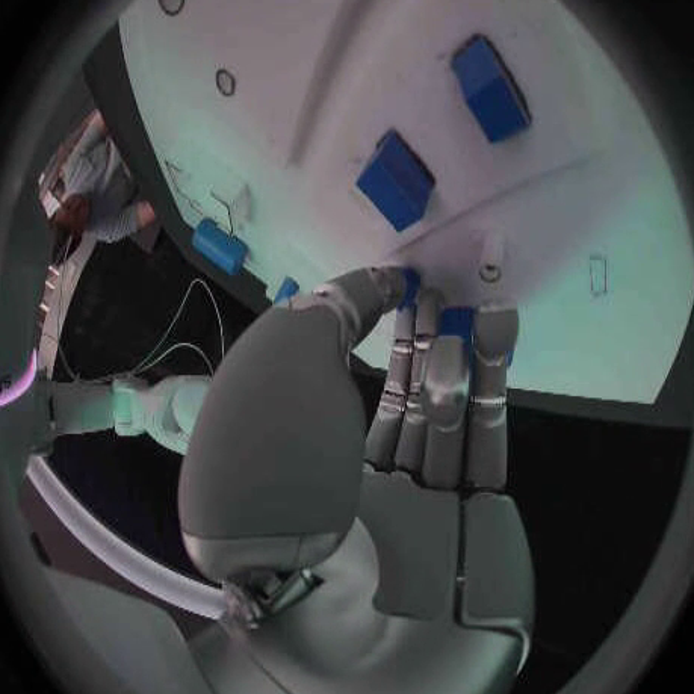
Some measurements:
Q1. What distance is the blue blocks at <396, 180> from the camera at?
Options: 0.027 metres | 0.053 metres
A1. 0.053 metres

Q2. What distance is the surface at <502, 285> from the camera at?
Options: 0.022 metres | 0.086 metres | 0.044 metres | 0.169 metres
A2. 0.086 metres

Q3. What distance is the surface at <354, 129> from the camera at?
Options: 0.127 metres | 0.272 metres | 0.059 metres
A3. 0.059 metres

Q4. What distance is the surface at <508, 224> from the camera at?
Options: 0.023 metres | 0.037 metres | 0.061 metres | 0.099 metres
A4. 0.061 metres

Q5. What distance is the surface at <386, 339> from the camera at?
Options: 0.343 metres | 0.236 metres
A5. 0.236 metres

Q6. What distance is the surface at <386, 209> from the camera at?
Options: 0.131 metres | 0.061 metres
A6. 0.061 metres

